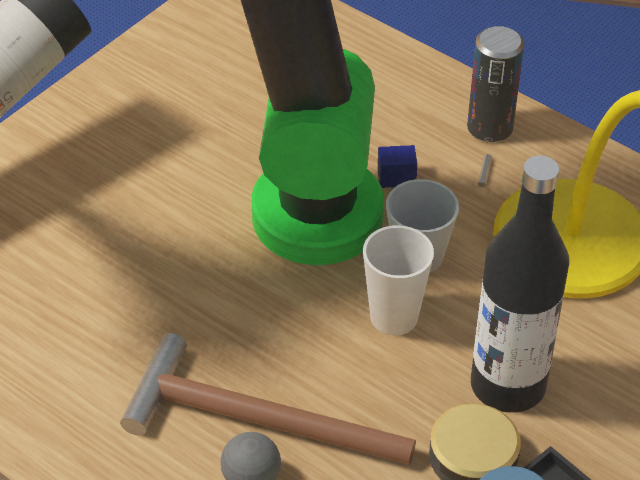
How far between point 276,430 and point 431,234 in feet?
0.85

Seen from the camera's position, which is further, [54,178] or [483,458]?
[54,178]

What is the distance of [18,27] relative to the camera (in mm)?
1642

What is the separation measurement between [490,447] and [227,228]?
0.41 metres

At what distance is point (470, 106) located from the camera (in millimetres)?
1799

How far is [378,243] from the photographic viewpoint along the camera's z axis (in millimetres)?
1594

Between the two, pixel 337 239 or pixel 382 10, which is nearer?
pixel 337 239

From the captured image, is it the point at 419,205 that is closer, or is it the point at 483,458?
the point at 483,458

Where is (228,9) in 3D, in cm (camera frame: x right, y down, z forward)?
(-11.4, -28.6, 197.5)

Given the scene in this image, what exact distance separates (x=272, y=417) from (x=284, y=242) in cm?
22.1

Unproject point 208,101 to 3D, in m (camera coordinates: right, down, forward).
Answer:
(-0.130, -0.162, 1.861)

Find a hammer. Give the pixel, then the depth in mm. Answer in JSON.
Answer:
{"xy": [249, 409], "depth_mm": 1532}

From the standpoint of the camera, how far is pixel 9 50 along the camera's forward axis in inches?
64.44

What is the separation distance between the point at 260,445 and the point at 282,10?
40.2 cm

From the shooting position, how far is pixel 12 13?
1.65 meters

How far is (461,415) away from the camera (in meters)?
1.51

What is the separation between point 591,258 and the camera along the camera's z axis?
5.493 feet

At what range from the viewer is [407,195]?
1.67 m
